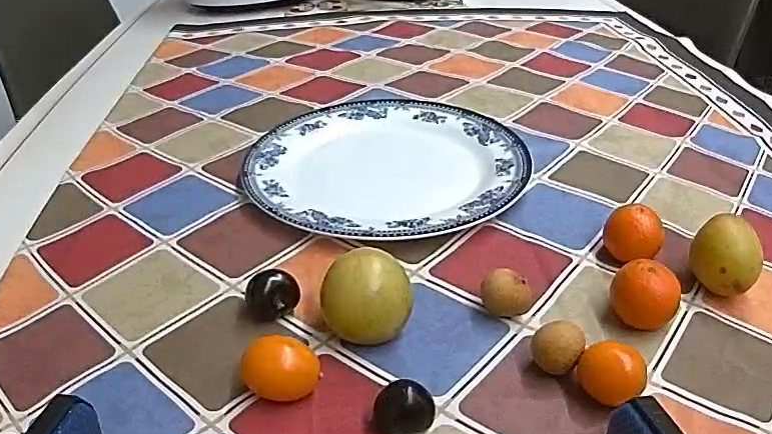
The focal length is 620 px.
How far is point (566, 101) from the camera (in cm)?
58.9
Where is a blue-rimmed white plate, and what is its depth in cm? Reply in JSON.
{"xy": [379, 167], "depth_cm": 47.9}
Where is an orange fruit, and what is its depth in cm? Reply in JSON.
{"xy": [279, 366], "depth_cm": 28.0}
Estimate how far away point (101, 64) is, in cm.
77.8
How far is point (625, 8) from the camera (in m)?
0.960
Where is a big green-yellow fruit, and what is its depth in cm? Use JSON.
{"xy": [362, 289], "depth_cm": 30.6}
